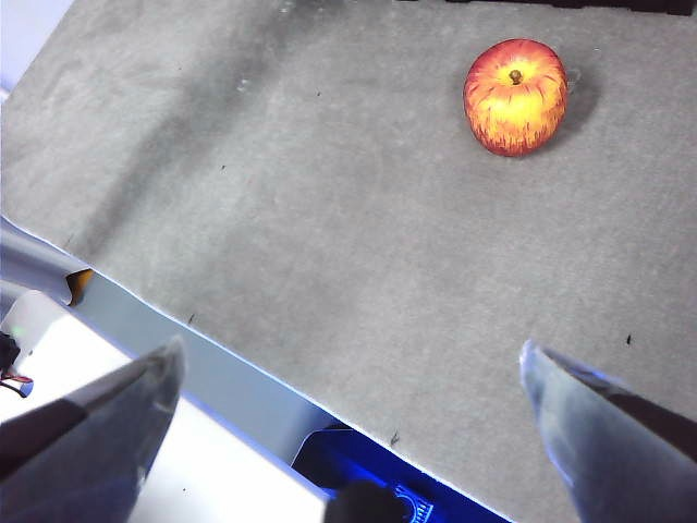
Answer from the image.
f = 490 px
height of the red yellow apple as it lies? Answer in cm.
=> about 6.6 cm
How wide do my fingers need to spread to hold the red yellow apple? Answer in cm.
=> about 6.7 cm
